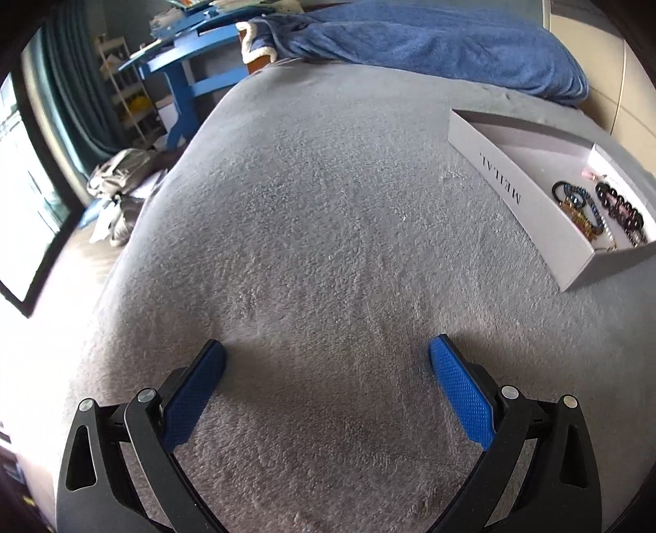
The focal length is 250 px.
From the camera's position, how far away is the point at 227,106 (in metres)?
0.338

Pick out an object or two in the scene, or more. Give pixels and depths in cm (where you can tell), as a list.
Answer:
- white box lid (504, 176): 14.1 cm
- dark bead bracelet (619, 207)
- blue blanket (431, 41)
- blue desk (180, 75)

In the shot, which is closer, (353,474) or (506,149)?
(353,474)

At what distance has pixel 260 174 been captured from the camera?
0.187 m

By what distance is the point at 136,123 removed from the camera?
1.156m

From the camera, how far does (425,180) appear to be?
174 mm

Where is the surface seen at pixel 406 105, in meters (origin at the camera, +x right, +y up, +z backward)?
(0.114, 0.238, -0.295)

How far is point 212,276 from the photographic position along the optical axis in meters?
0.128

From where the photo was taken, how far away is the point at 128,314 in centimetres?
10.7

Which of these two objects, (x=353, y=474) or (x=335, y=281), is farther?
(x=335, y=281)

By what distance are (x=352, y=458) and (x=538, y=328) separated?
11.1cm

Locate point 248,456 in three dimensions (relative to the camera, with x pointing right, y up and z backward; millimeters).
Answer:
(-31, -72, -75)

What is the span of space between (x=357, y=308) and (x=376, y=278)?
19mm

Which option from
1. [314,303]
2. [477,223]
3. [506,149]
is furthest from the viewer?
[506,149]

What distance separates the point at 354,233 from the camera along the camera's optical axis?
0.471 ft

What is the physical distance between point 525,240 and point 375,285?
0.113 m

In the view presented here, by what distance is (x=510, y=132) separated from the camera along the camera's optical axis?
0.196m
